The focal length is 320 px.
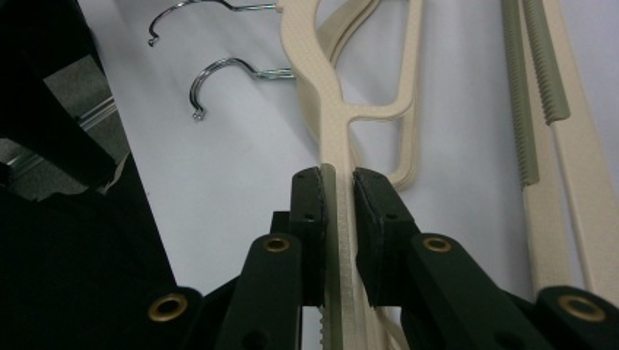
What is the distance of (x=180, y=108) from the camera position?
0.224 metres

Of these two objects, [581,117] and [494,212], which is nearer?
[581,117]

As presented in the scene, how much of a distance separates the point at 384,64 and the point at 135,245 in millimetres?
242

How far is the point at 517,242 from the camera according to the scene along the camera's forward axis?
0.442 ft

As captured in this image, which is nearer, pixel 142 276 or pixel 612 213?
pixel 612 213

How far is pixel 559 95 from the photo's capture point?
0.095 m

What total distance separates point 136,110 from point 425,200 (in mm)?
212

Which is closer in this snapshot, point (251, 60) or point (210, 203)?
point (210, 203)

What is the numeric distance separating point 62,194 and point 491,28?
39.4 cm

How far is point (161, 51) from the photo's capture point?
0.260m

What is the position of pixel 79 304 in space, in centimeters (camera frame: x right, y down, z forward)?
(-15.8, 8.9, 21.7)

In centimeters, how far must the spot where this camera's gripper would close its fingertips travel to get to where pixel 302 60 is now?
5.9

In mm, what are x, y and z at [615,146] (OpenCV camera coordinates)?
(138, -13, 142)

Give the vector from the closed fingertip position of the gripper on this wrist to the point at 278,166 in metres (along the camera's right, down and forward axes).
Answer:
(-0.026, -0.011, 0.070)

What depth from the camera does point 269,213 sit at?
17.0 cm

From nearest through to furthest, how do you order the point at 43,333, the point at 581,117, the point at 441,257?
the point at 441,257 → the point at 581,117 → the point at 43,333

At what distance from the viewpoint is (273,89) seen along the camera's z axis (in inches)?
8.23

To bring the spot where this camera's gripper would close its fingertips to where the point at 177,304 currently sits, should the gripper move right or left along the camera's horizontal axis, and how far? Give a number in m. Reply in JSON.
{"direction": "left", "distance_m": 0.033}

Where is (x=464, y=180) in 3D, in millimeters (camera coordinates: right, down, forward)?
(75, 3, 152)

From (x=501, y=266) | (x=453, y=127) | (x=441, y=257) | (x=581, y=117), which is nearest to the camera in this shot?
(x=441, y=257)

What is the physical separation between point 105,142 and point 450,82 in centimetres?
134.3

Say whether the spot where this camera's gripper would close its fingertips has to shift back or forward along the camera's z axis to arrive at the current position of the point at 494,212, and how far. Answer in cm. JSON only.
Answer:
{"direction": "forward", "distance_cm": 3.0}

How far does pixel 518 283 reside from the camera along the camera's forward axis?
127 millimetres

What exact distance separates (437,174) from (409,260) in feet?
0.328

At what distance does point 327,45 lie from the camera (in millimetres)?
204

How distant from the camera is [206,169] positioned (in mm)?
195

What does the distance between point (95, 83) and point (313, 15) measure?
159.5 cm
